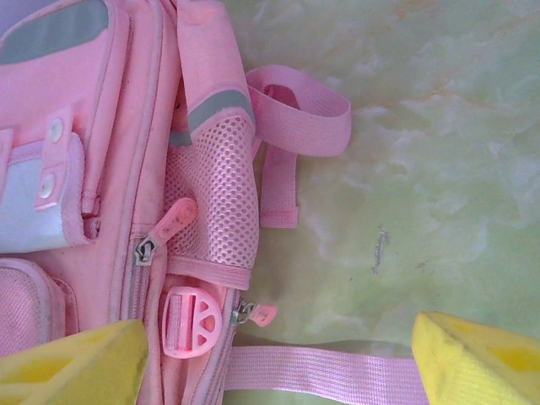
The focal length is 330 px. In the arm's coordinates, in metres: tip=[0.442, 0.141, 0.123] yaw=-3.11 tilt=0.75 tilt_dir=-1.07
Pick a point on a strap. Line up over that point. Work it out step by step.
Strap: at (330, 375)
Going straight down, the gripper lands at: (350, 301)
Error right in the picture ~ -0.014 m
Error up in the picture ~ -0.041 m
Picture right, in the arm's axes = (cos(yaw), sin(yaw)) = (cos(-3.11), sin(-3.11)) = (-1.000, -0.032)
Picture up, in the arm's axes = (-sin(yaw), cos(yaw)) = (0.032, -1.000)
Move = error right * picture right + error up * picture up = -0.014 * (-1.000, -0.032) + (-0.041) * (0.032, -1.000) = (0.013, 0.041) m
Goal = tip + move = (0.442, 0.141) + (0.013, 0.041) = (0.455, 0.182) m
Length of the move = sqrt(0.013**2 + 0.041**2) = 0.043 m
Lined up already (within 0.02 m)? 0.043 >= 0.02, so no
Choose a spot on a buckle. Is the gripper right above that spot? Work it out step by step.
Buckle: at (186, 321)
Going straight down, the gripper lands at: (350, 301)
Error right in the picture ~ -0.069 m
Error up in the picture ~ -0.005 m
Picture right, in the arm's axes = (cos(yaw), sin(yaw)) = (cos(-3.11), sin(-3.11)) = (-1.000, -0.032)
Picture up, in the arm's axes = (-sin(yaw), cos(yaw)) = (0.032, -1.000)
Move = error right * picture right + error up * picture up = -0.069 * (-1.000, -0.032) + (-0.005) * (0.032, -1.000) = (0.069, 0.007) m
Goal = tip + move = (0.442, 0.141) + (0.069, 0.007) = (0.511, 0.148) m
Length of the move = sqrt(0.069**2 + 0.007**2) = 0.069 m
Lined up (within 0.02 m)? 0.069 >= 0.02, so no
